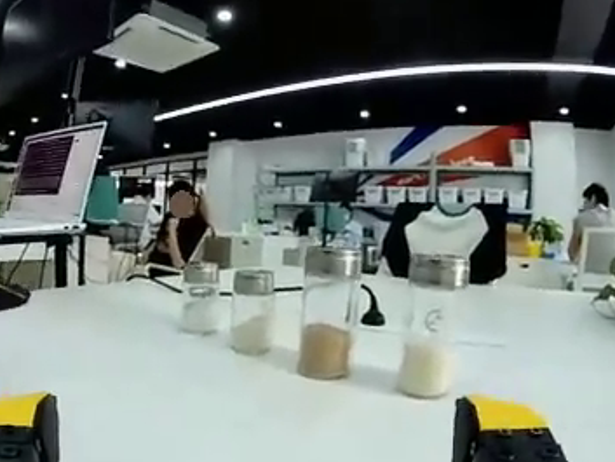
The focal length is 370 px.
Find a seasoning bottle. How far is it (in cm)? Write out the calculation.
Pixel: (331, 288)
Edge pixels: (302, 311), (355, 315)
Apparent size = √((355 - 302)² + (315 - 311)²) = 53 px
True size ≈ 4.9 cm
Depth = focal length · true size / apparent size = 370 · 4.9 / 53 = 34.2 cm
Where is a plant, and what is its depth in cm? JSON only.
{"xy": [544, 229], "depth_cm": 229.8}
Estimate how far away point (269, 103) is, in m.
5.26
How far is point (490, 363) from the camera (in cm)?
33.0
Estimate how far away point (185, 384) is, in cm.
29.8
